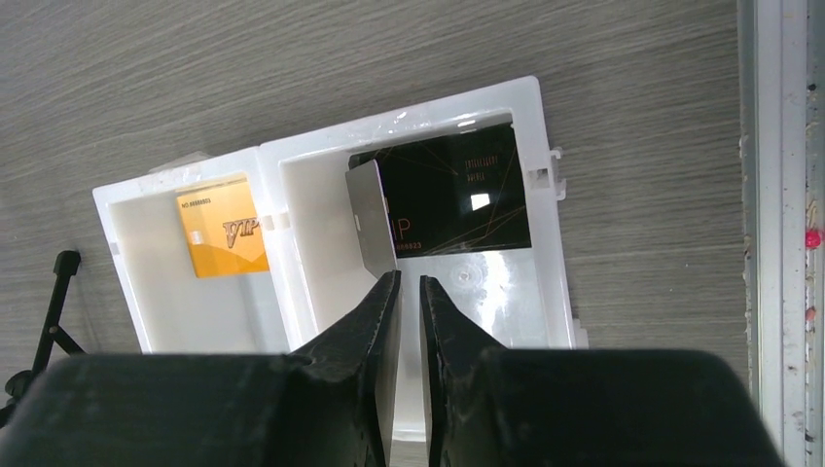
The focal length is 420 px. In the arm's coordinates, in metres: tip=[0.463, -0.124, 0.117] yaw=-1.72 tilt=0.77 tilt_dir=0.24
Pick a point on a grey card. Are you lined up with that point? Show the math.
Grey card: at (368, 220)
Going straight down, the gripper lands at: (450, 249)
Error right in the image ~ -0.045 m
Error up in the image ~ 0.011 m
Image right, in the arm's axes = (cos(yaw), sin(yaw)) = (cos(-1.72), sin(-1.72)) = (-0.149, -0.989)
Image up, in the arm's axes = (-sin(yaw), cos(yaw)) = (0.989, -0.149)
Move = error right * image right + error up * image up = -0.045 * (-0.149, -0.989) + 0.011 * (0.989, -0.149) = (0.018, 0.043) m
Goal = tip + move = (0.463, -0.124) + (0.018, 0.043) = (0.481, -0.081) m
Length of the move = sqrt(0.018**2 + 0.043**2) = 0.047 m
Lined up (within 0.02 m)? 0.047 >= 0.02, so no
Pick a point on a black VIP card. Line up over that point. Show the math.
Black VIP card: at (456, 200)
Going straight down, the gripper lands at: (450, 249)
Error right in the image ~ 0.003 m
Error up in the image ~ 0.024 m
Image right, in the arm's axes = (cos(yaw), sin(yaw)) = (cos(-1.72), sin(-1.72)) = (-0.149, -0.989)
Image up, in the arm's axes = (-sin(yaw), cos(yaw)) = (0.989, -0.149)
Move = error right * image right + error up * image up = 0.003 * (-0.149, -0.989) + 0.024 * (0.989, -0.149) = (0.023, -0.007) m
Goal = tip + move = (0.463, -0.124) + (0.023, -0.007) = (0.486, -0.131) m
Length of the move = sqrt(0.023**2 + (-0.007)**2) = 0.024 m
Lined up to begin with (within 0.02 m)? 0.024 >= 0.02, so no
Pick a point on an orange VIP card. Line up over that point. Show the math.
Orange VIP card: at (221, 229)
Going straight down, the gripper lands at: (450, 249)
Error right in the image ~ -0.147 m
Error up in the image ~ -0.001 m
Image right, in the arm's axes = (cos(yaw), sin(yaw)) = (cos(-1.72), sin(-1.72)) = (-0.149, -0.989)
Image up, in the arm's axes = (-sin(yaw), cos(yaw)) = (0.989, -0.149)
Move = error right * image right + error up * image up = -0.147 * (-0.149, -0.989) + (-0.001) * (0.989, -0.149) = (0.021, 0.146) m
Goal = tip + move = (0.463, -0.124) + (0.021, 0.146) = (0.484, 0.022) m
Length of the move = sqrt(0.021**2 + 0.146**2) = 0.148 m
Lined up to begin with (within 0.02 m)? 0.148 >= 0.02, so no
